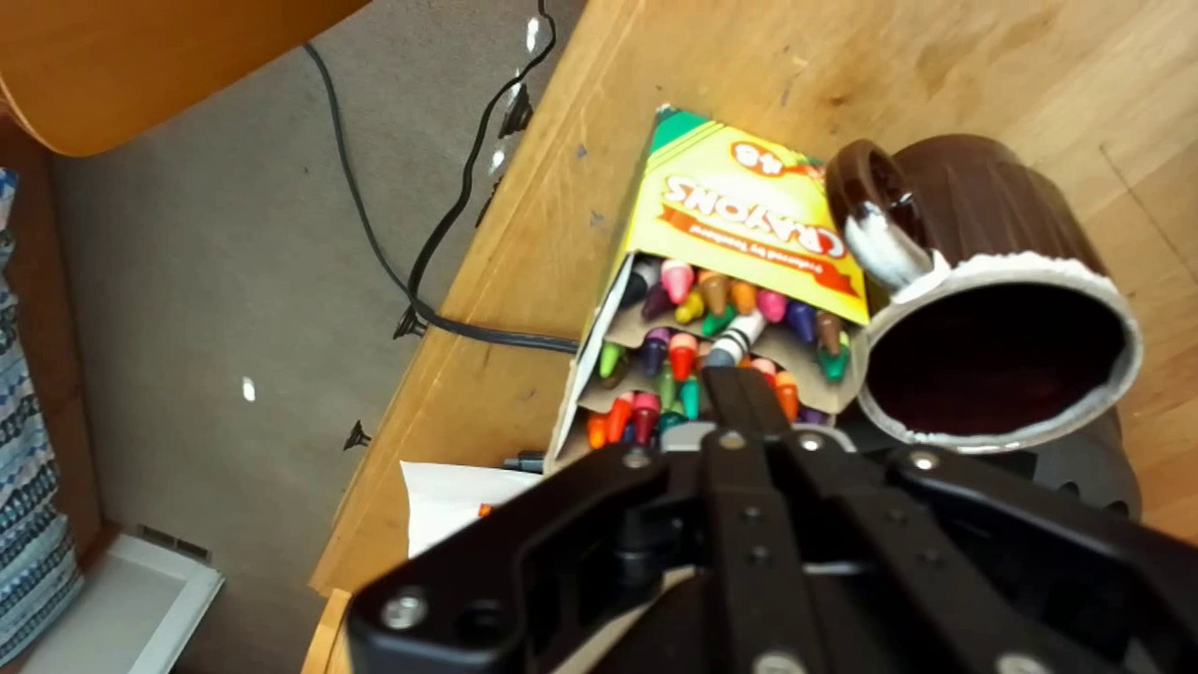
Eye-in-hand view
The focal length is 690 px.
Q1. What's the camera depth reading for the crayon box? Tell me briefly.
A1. About 21.2 centimetres.

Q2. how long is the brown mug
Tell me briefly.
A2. Around 10.0 centimetres long.

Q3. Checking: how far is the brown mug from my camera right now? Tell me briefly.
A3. Its depth is about 20.9 centimetres.

